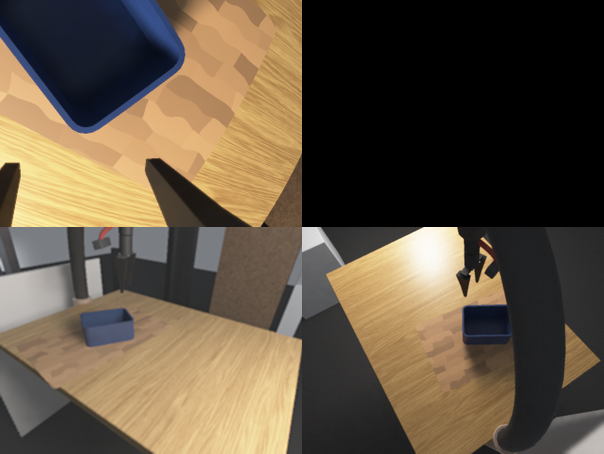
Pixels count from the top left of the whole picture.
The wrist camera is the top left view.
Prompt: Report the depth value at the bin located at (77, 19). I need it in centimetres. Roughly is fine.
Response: 28 centimetres

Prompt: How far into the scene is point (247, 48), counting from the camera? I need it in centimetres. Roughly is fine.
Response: 37 centimetres

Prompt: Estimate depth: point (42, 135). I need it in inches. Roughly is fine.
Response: 12 inches

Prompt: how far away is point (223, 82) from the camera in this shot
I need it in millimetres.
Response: 366 millimetres

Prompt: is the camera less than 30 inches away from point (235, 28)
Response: yes

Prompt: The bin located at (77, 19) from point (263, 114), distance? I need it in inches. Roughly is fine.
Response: 12 inches

